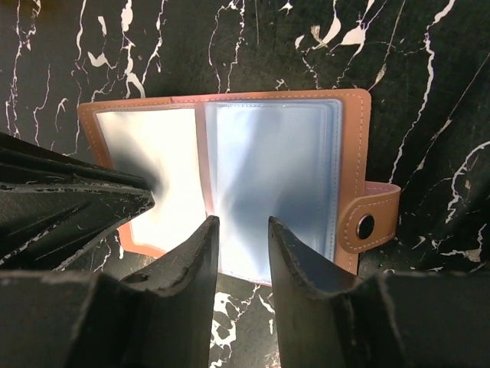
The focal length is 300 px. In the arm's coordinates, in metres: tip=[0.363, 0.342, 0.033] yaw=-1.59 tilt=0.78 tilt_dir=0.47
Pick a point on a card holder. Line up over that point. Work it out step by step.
Card holder: pixel (174, 151)
Spot straight below the gripper: (253, 220)
Gap right in the image ≈ -0.047 m
Gap up in the image ≈ 0.035 m
Image right, in the arm's axes = (cos(yaw), sin(yaw)) = (cos(-1.59), sin(-1.59)) = (-0.019, -1.000)
Image up, in the arm's axes = (-sin(yaw), cos(yaw)) = (1.000, -0.019)
Move = gap right × image right + gap up × image up = -0.047 × (-0.019, -1.000) + 0.035 × (1.000, -0.019) = (0.036, 0.046) m
New position = tip + move = (0.363, 0.342) + (0.036, 0.046) = (0.399, 0.388) m
Distance to move = √(0.036² + 0.046²) = 0.058 m
Already lined up (within 0.02 m)? 0.058 ≥ 0.02, so no
